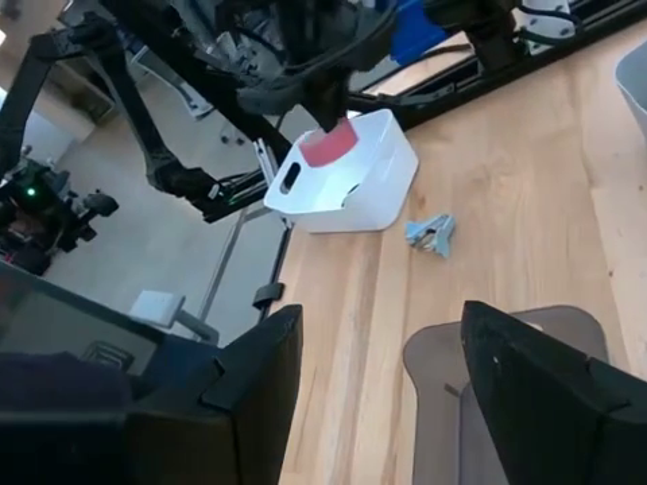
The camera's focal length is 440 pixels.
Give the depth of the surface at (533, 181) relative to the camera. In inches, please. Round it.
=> 17 inches
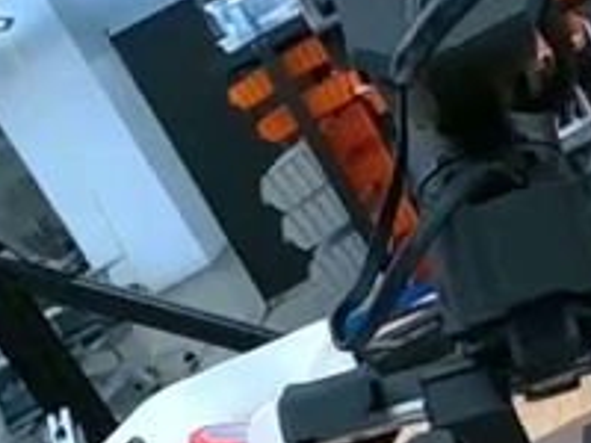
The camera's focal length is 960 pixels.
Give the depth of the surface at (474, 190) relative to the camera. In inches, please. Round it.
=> 11 inches
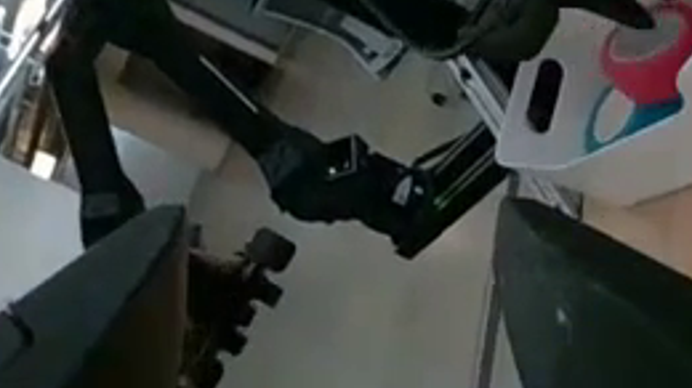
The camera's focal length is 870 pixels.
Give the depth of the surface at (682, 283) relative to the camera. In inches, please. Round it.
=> 3 inches
